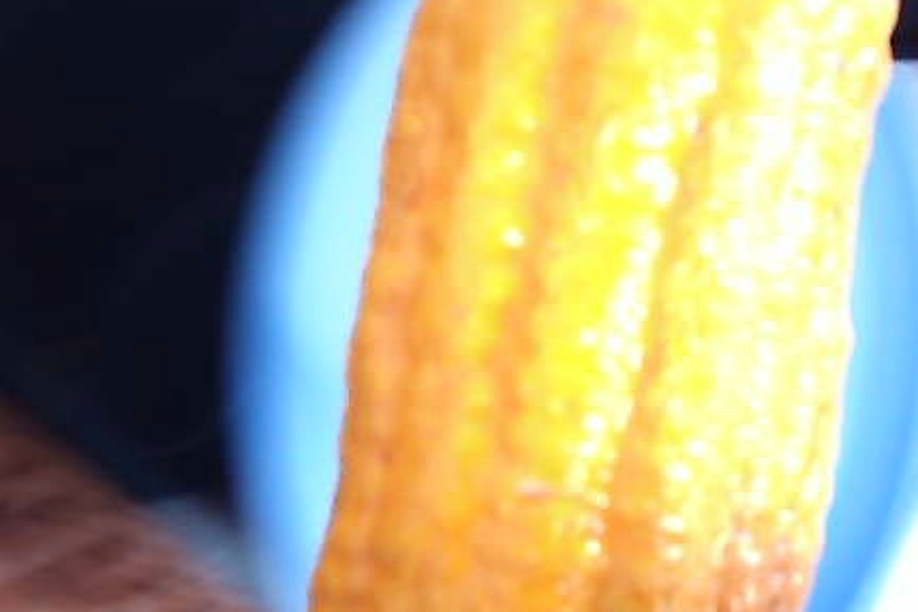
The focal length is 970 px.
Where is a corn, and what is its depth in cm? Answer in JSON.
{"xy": [598, 409], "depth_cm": 7.2}
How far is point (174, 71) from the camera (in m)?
0.25
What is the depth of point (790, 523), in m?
0.08
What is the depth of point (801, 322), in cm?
7.7
